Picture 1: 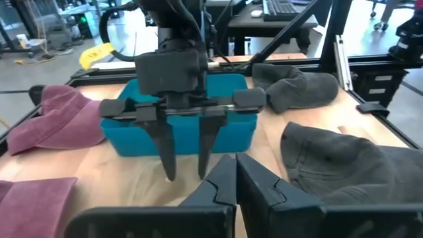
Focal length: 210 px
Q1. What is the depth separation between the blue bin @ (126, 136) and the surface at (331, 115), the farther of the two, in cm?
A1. 11.1 centimetres, approximately.

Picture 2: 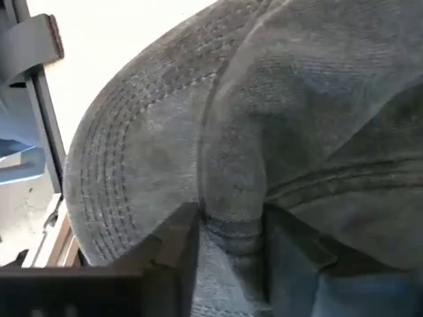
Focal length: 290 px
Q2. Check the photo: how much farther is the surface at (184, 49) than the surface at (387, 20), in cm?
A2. Just about 3.1 centimetres.

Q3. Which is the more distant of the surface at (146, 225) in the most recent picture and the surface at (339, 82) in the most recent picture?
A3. The surface at (146, 225) in the most recent picture, by depth.

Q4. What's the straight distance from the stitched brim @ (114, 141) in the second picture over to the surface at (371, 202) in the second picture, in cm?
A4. roughly 10.2 centimetres

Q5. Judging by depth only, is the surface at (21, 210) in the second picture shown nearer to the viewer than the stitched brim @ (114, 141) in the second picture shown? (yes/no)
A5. No

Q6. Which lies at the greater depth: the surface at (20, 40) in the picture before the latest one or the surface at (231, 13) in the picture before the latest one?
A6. The surface at (20, 40) in the picture before the latest one is the farther one.

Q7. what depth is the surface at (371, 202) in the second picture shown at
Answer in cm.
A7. Depth: 10.4 centimetres.

